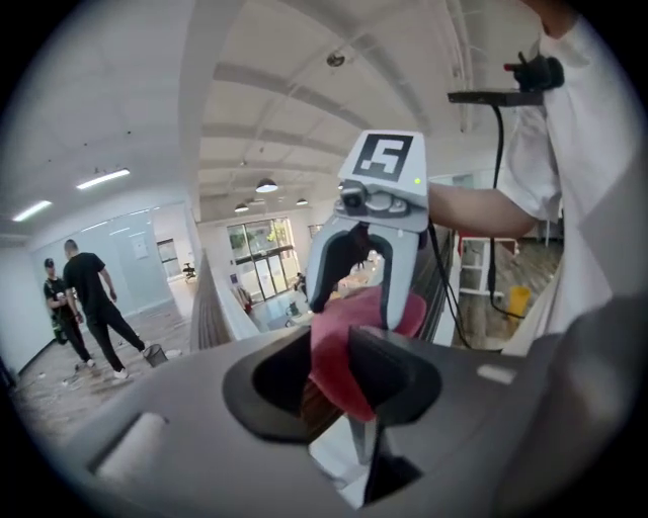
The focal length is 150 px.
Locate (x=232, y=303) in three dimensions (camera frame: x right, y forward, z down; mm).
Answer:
(-1570, 2268, 863)

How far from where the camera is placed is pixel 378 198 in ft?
0.493

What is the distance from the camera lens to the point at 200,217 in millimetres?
5049

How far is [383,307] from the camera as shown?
5.14 inches

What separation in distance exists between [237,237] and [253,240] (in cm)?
73.5

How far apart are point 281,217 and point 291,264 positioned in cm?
237.6

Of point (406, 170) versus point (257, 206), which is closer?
point (406, 170)

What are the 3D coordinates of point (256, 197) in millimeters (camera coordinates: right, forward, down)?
(-3073, 6252, -2384)

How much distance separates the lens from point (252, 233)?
6.571 meters

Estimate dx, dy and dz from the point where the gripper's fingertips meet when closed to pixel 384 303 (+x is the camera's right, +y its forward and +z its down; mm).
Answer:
(45, 22, -6)

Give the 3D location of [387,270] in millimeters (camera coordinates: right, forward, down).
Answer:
(58, 141, 18)

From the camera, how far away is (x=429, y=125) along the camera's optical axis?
10.388 feet

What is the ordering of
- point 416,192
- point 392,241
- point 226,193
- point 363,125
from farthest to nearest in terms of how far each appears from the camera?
point 226,193 > point 363,125 > point 392,241 > point 416,192

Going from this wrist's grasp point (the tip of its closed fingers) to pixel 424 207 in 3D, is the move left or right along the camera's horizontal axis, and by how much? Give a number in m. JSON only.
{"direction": "right", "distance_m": 0.092}

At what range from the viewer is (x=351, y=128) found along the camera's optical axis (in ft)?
11.949

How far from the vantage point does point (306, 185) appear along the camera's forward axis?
272.81 inches

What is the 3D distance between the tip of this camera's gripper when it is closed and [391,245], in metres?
0.088

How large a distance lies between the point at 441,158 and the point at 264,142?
541.6cm

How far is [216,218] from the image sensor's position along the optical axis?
5434 millimetres

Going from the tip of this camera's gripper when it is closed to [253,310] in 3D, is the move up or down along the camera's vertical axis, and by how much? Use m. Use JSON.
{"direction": "down", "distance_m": 2.652}

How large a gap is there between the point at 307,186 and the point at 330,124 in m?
3.875

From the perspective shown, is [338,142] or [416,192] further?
[338,142]

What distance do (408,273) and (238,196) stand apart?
24.034ft

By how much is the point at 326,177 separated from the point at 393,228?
7.024 metres

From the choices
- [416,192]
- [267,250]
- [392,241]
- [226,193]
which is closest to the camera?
[416,192]

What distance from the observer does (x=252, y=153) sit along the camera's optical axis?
3.704 metres

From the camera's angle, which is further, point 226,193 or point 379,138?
point 226,193
